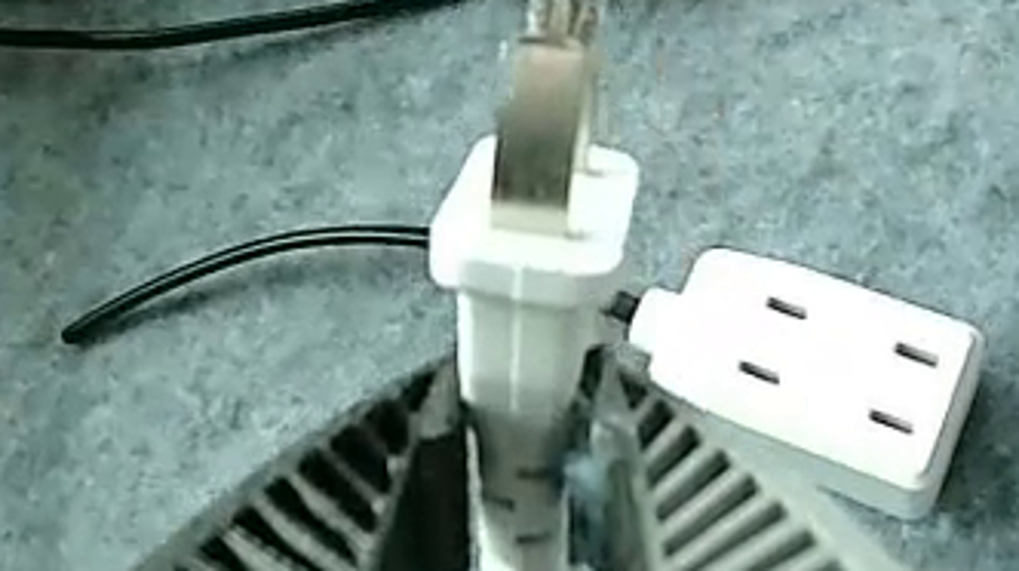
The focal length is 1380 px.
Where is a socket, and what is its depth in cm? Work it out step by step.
Pixel: (824, 372)
Endpoints: (639, 304), (958, 431)
Apparent size = sqrt((958 - 639)**2 + (431 - 304)**2) = 343 px
Physical size ~ 5.7 cm
Depth = focal length * physical size / apparent size = 1380 * 5.7 / 343 = 22.9 cm
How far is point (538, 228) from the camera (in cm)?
10.5
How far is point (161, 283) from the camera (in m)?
0.278
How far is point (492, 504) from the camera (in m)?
0.129
